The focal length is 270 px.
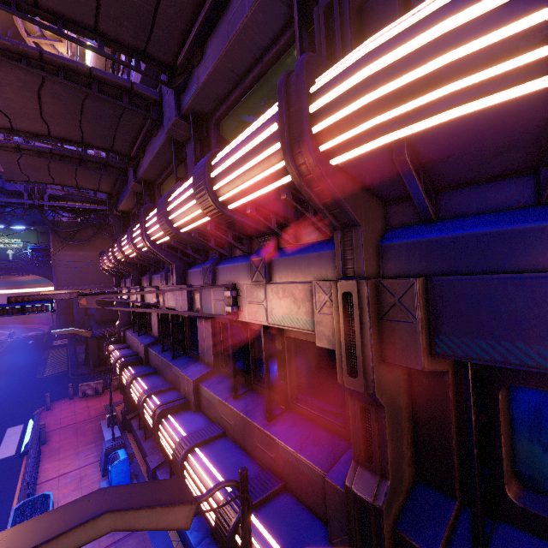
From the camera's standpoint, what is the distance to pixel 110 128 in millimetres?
8367

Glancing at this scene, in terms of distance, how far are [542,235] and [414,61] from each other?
1462 mm

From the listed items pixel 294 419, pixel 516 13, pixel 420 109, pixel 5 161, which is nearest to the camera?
pixel 516 13

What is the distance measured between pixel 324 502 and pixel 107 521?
8.13 ft

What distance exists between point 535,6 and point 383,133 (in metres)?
0.83

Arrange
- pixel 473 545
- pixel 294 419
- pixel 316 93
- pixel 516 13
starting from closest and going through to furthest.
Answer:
pixel 516 13 < pixel 316 93 < pixel 473 545 < pixel 294 419

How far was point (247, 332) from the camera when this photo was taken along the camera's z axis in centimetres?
559

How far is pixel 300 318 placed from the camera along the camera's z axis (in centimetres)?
354

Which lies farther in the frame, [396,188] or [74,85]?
[74,85]

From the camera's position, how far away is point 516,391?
2.52m

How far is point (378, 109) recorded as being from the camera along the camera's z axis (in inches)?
71.9

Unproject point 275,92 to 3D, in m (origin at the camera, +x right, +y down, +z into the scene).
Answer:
(0.02, -3.18, 4.82)

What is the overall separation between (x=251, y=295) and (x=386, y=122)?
314cm

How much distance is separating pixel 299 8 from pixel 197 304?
4.33 metres

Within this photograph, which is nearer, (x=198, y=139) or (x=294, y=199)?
(x=294, y=199)

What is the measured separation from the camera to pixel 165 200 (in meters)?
4.92

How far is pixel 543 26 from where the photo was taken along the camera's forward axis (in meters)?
1.30

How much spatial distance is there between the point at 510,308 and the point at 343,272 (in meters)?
1.28

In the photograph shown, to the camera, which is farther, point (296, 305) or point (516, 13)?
point (296, 305)

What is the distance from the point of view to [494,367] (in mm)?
2406

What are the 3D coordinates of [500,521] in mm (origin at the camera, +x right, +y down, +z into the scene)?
(1999, 2180, 2418)

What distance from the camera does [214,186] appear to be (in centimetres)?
341

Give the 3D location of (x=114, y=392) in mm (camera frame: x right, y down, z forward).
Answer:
(-11647, 8649, 19984)
